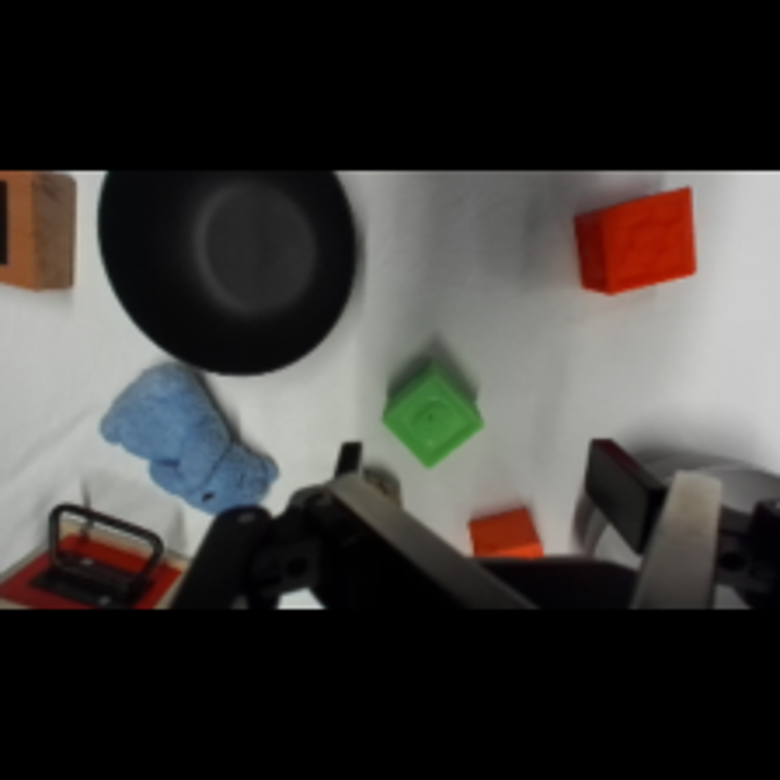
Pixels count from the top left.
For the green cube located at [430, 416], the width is 59 mm.
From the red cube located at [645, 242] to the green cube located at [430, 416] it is 183 mm.
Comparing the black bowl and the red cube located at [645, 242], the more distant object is the black bowl.
